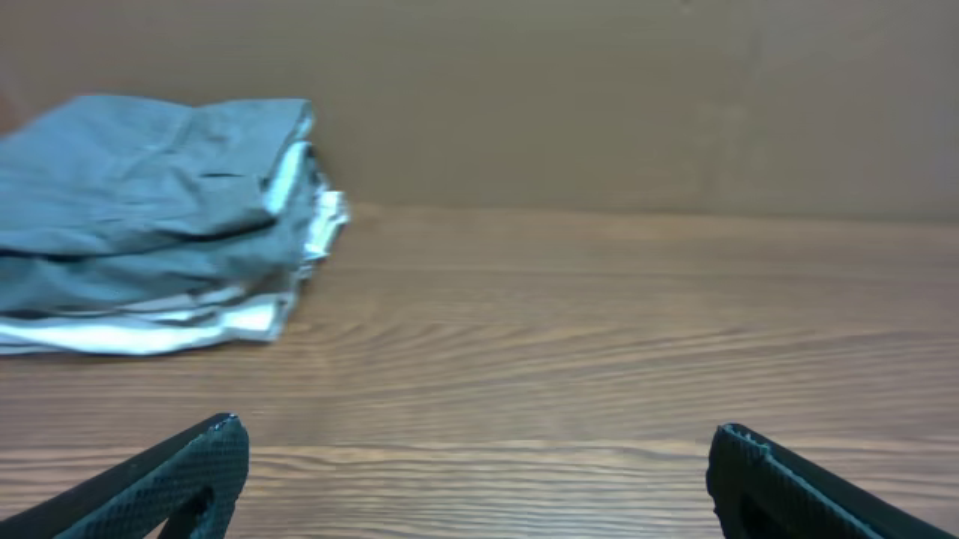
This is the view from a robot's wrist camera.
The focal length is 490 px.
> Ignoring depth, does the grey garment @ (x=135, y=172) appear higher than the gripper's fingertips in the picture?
Yes.
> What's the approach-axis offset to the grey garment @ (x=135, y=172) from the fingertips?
291 millimeters.
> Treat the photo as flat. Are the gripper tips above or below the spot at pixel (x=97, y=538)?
Above.
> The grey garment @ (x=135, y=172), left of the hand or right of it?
Left.
